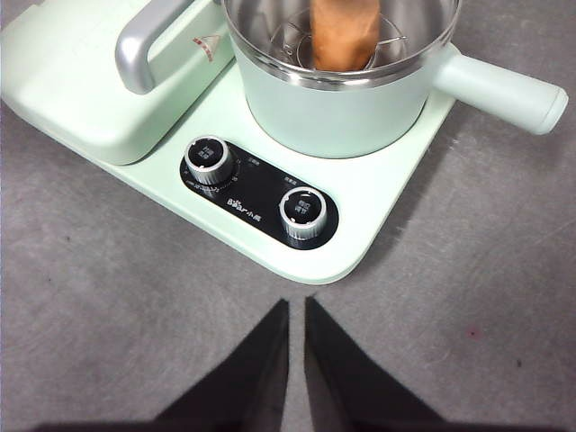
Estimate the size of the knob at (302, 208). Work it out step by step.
Physical span ≈ 3.7 cm
Opposite edges: (302, 187), (302, 239)
Span in pixels = 239 - 187 = 52 px
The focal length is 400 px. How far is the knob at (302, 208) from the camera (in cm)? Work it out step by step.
Depth = focal length * physical span / span in pixels = 400 * 3.7 / 52 = 28.5 cm
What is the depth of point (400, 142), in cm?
32.2
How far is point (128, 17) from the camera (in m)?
0.344
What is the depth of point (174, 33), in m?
0.320
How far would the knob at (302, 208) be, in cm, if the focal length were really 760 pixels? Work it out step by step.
Depth = focal length * physical span / span in pixels = 760 * 3.7 / 52 = 54.1 cm
